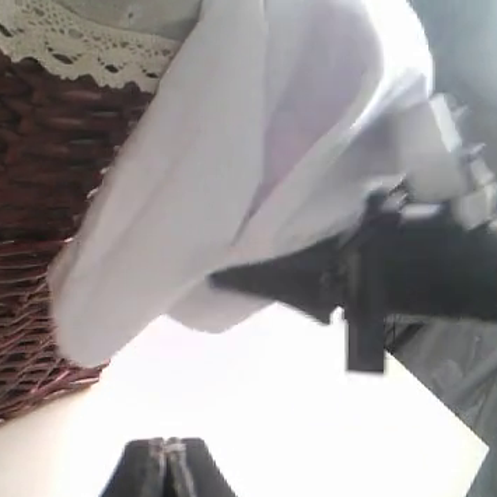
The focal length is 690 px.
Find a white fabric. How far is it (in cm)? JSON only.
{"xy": [261, 146], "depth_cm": 27.4}
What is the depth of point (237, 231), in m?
0.289
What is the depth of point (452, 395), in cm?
225.8
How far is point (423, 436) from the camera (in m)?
0.848
